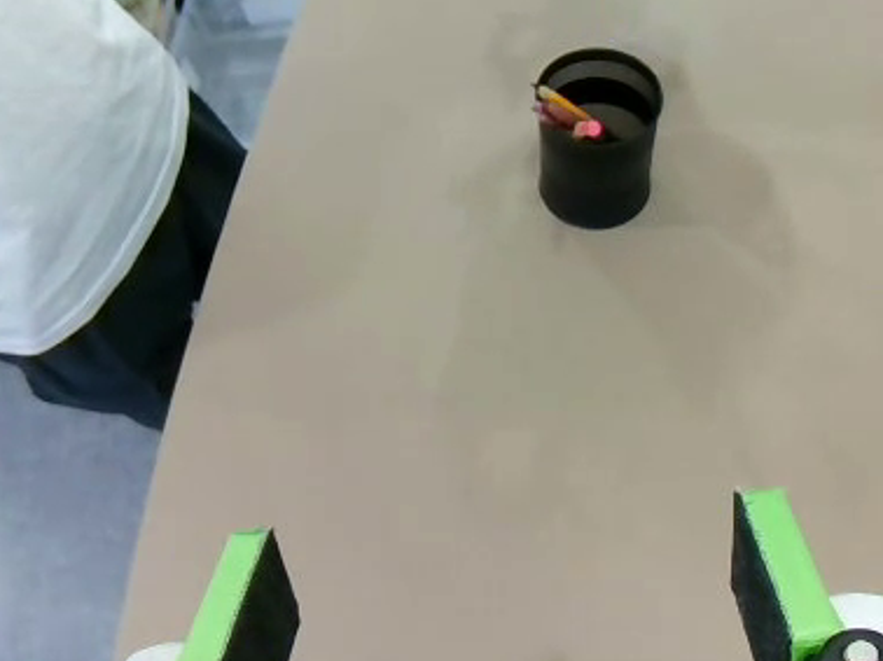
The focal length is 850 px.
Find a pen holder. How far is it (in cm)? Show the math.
Position in the image: (594, 181)
Endpoints: (600, 50), (600, 227)
Size in pixels = 227 - 50 = 177 px
True size ~ 12.3 cm
Depth = focal length * true size / size in pixels = 850 * 12.3 / 177 = 59.1 cm
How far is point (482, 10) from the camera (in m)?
0.708
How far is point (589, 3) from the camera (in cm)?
70.3
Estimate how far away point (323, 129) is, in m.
0.658
